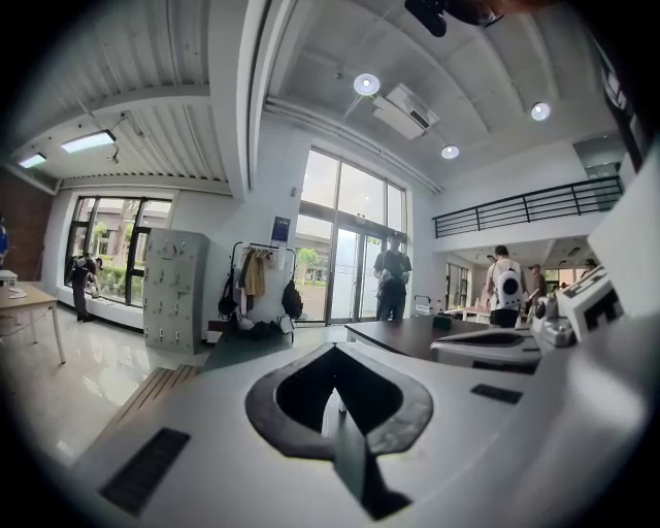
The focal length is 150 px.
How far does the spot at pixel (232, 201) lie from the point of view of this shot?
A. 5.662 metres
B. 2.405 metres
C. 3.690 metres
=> B
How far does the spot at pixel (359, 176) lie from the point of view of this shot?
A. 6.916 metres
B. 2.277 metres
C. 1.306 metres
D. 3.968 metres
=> D
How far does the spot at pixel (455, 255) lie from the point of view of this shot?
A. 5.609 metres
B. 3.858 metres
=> A
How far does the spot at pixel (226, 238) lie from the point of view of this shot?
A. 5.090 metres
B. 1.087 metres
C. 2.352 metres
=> C
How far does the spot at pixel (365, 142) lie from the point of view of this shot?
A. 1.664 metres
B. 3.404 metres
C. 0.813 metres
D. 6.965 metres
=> B
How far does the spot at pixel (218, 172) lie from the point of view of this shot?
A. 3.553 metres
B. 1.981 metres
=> B
